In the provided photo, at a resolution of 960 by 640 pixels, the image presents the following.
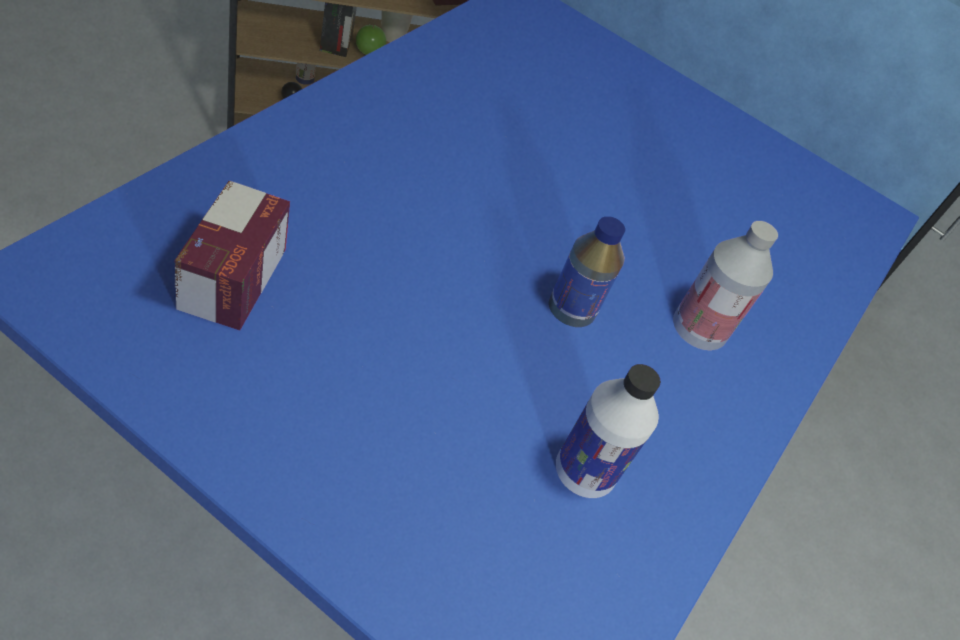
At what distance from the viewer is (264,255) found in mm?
908

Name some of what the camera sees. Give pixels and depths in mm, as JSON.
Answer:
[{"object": "bottle", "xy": [609, 432], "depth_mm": 802}]

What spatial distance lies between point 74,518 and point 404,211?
40.17 inches

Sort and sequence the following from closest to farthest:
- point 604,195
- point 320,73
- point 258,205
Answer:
point 258,205 → point 604,195 → point 320,73

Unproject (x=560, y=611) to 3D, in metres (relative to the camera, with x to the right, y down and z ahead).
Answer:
(0.072, 0.262, 0.801)

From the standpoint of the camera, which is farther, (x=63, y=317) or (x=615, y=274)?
(x=615, y=274)

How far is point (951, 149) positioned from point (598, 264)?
2.091 feet

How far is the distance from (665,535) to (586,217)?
1.452 ft

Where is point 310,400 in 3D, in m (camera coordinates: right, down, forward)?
(-0.167, 0.079, 0.880)

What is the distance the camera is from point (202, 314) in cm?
90.7

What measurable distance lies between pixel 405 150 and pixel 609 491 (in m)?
0.521

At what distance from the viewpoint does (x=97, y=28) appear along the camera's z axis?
2575mm

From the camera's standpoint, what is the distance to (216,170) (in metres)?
1.050

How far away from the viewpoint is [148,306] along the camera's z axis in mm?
906

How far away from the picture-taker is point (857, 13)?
1.224 metres

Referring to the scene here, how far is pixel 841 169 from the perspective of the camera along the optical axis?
135.8cm

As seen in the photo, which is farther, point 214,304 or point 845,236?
point 845,236

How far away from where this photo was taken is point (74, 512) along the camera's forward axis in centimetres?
167.4
